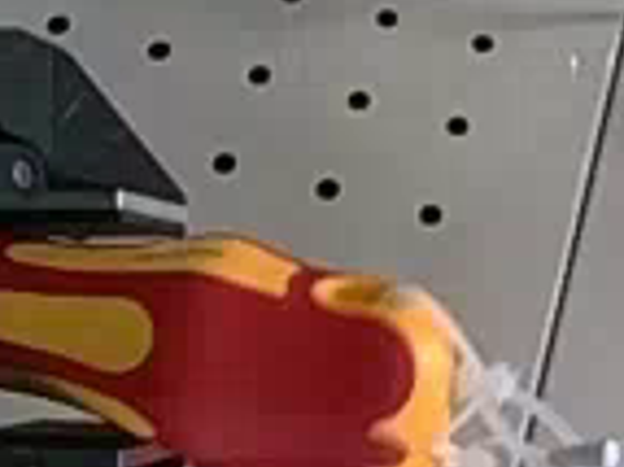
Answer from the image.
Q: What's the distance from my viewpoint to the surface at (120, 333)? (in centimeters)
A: 14.3 centimeters
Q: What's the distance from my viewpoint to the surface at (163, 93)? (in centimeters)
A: 29.2 centimeters
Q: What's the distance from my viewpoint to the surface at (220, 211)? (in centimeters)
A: 27.5 centimeters
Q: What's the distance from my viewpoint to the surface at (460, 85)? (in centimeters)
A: 28.1 centimeters
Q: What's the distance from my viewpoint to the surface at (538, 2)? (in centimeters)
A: 28.9 centimeters
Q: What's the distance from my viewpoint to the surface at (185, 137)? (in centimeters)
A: 28.6 centimeters
